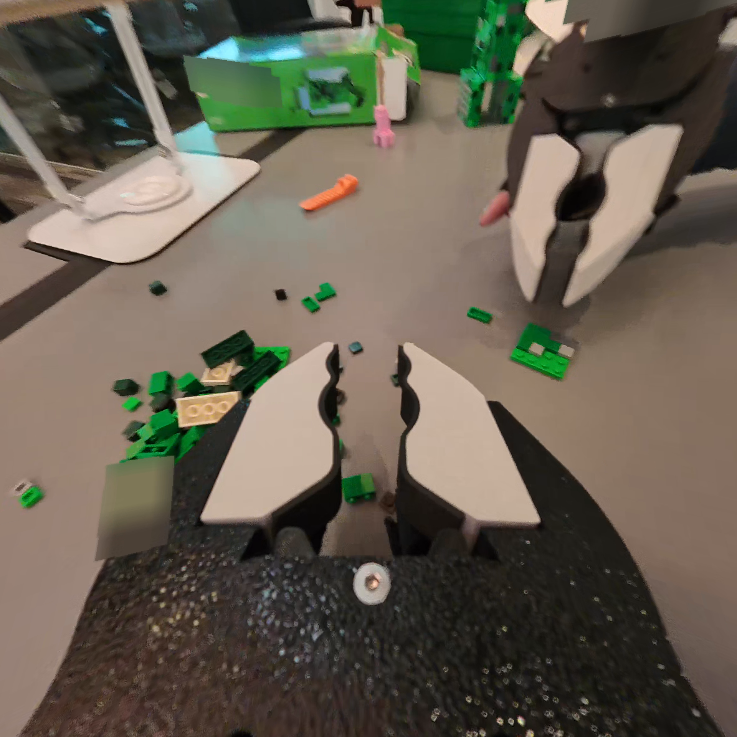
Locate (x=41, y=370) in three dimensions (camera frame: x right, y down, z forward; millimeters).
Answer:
(-234, 1, 221)

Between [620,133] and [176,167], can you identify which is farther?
[176,167]

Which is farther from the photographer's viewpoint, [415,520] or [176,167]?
[176,167]

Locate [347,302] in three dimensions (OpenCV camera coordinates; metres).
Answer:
(-0.017, -0.053, 0.247)

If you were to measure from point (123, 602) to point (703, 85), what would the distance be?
0.914 feet

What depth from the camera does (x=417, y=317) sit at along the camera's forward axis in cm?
23.3

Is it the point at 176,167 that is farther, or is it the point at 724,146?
the point at 176,167

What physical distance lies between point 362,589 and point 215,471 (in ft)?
0.14

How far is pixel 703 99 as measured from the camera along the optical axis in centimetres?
14.6

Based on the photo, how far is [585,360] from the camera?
7.95 inches

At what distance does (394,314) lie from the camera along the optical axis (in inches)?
9.31

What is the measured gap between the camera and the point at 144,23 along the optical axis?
2.39 metres

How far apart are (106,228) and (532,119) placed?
0.40 meters

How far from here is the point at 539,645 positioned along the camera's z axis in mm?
43

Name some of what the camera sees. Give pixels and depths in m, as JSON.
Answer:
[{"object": "orange brick separator", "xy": [329, 193], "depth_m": 0.338}, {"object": "small green plate", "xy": [478, 315], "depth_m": 0.227}, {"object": "green built model", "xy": [490, 88], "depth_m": 0.415}, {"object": "green box", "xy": [295, 91], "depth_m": 0.440}, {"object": "grey table", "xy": [438, 247], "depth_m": 0.283}]

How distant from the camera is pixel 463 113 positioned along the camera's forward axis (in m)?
0.45

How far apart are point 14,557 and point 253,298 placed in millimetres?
198

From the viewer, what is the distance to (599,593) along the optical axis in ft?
0.17
